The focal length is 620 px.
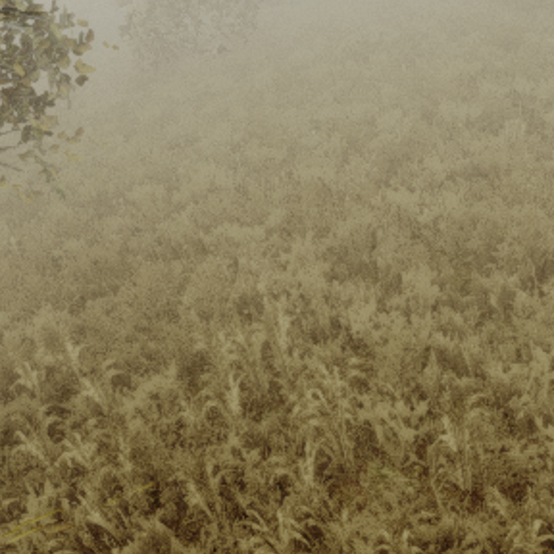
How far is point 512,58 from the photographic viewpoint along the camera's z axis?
10207mm

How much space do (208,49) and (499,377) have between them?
553 inches

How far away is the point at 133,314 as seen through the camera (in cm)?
601

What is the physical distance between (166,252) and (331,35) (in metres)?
8.81

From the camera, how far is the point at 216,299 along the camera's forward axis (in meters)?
6.01

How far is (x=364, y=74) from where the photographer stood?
1082 centimetres

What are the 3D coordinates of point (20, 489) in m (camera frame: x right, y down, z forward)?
(-2.00, 1.62, 4.72)

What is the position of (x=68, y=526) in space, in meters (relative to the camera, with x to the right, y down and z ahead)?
(-0.63, 0.73, 1.84)

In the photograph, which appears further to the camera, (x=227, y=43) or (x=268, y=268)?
(x=227, y=43)

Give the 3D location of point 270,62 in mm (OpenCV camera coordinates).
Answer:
(-187, -4754, 13293)

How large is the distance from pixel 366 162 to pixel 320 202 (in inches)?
47.3

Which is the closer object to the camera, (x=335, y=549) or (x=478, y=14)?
(x=335, y=549)

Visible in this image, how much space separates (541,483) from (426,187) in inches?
164

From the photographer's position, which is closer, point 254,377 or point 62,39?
point 254,377

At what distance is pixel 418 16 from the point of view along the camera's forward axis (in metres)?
13.2

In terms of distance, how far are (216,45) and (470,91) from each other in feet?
28.3

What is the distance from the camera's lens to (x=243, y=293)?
6334 millimetres

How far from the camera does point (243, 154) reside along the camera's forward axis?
981cm

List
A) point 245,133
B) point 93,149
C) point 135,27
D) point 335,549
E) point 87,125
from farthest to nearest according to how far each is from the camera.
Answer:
point 135,27
point 87,125
point 93,149
point 245,133
point 335,549

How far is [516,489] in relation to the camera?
4.11 m

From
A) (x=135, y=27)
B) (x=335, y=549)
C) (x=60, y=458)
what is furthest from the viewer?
(x=135, y=27)

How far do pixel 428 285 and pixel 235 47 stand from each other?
12.8 meters

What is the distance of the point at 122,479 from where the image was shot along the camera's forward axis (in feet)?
14.2
